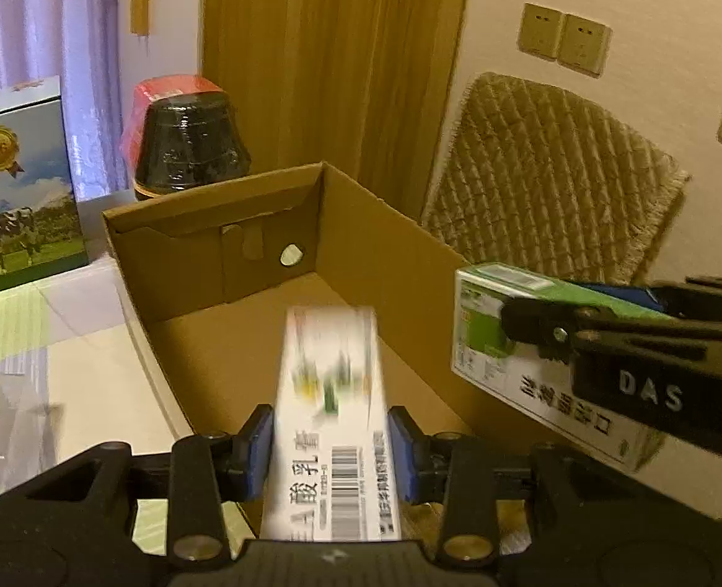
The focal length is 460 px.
In camera coordinates, the spot at pixel x=18, y=114 has a depth of 0.32 metres.
In camera coordinates, the spot at pixel x=111, y=307 has a depth of 0.41 metres.
In camera coordinates, the spot at pixel x=713, y=181 has a depth of 0.50 metres.
In camera coordinates, the spot at pixel x=424, y=347 has a depth of 0.38 metres.
In camera coordinates, the spot at pixel x=46, y=90 has a depth of 0.35 metres.
In camera coordinates, the spot at pixel x=88, y=144 has a depth of 1.16 metres.
The spot at pixel x=340, y=446 is at a depth of 0.13 metres.
